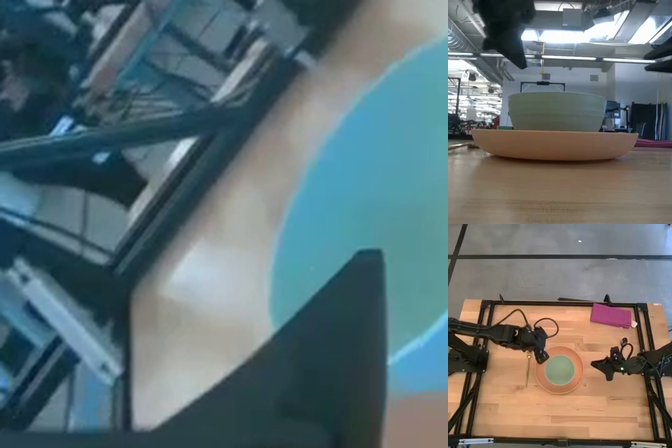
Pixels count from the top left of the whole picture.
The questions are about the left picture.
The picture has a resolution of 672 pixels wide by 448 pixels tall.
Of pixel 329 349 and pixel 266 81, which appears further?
pixel 266 81

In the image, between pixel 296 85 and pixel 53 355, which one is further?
pixel 53 355

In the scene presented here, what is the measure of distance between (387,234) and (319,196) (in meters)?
0.036

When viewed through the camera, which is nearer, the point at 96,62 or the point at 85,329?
the point at 85,329

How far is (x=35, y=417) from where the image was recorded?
814 mm

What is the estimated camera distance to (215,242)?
0.632 meters

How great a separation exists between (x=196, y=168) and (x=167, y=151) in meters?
0.072

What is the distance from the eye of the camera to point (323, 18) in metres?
0.630

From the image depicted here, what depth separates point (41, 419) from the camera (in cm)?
79.5

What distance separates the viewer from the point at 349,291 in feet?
0.278

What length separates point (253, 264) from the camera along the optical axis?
542 mm

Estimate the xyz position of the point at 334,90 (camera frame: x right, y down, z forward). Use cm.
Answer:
(9.3, -11.3, 57.4)

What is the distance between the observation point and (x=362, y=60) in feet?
1.831

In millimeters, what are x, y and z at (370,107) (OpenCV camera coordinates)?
(66, -53, 308)

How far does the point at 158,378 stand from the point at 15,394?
299 millimetres

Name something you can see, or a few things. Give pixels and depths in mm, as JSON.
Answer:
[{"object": "bowl", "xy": [429, 191], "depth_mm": 295}]

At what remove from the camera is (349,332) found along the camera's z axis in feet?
0.242

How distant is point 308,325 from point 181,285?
57.5cm
